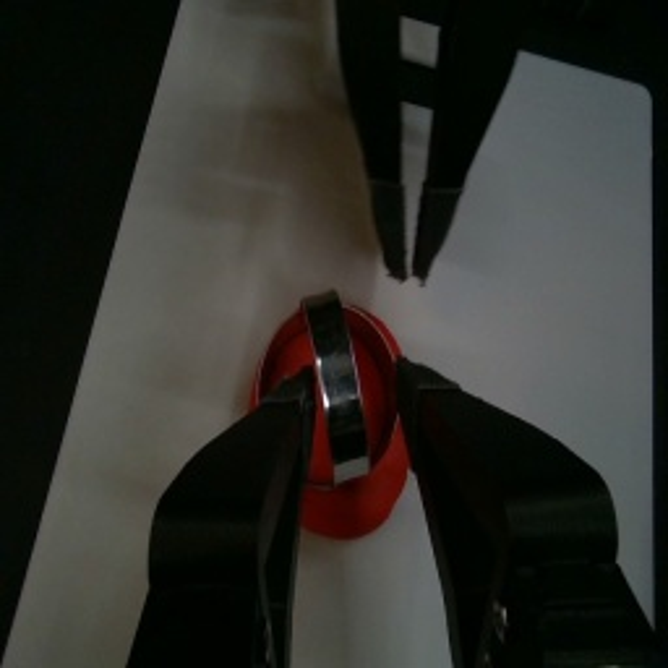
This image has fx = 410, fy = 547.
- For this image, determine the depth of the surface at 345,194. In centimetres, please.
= 23
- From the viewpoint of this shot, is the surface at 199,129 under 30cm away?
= Yes
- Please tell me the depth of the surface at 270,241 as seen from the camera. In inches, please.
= 9
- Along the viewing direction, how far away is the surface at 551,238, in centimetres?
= 24
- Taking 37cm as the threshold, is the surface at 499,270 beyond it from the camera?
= No
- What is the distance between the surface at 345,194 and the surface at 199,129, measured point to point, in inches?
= 3
